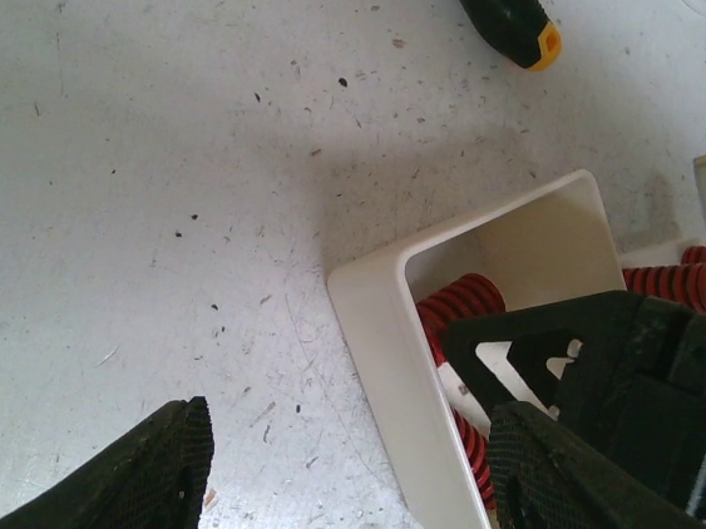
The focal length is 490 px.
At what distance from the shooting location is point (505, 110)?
280 mm

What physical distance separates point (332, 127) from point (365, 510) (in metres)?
0.18

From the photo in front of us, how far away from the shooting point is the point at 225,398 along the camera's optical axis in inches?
7.78

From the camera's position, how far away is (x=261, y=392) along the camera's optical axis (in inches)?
8.06

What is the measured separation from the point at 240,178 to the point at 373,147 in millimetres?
68

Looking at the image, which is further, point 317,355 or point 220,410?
point 317,355

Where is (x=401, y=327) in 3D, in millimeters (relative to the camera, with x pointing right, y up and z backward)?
(17, -22, -171)

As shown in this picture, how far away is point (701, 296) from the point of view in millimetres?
249

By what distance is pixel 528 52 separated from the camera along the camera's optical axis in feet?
0.86

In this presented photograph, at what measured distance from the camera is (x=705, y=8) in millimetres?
386

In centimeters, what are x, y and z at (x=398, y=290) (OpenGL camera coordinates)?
(1.5, -0.9, -16.4)

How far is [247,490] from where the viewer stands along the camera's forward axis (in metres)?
0.20

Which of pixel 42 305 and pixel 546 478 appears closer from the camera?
pixel 546 478

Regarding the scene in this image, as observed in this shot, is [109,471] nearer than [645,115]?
Yes

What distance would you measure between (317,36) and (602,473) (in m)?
0.21

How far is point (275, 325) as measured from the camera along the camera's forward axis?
209 mm

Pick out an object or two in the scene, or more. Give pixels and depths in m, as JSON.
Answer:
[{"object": "white tray", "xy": [375, 327], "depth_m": 0.190}]

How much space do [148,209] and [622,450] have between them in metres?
0.17
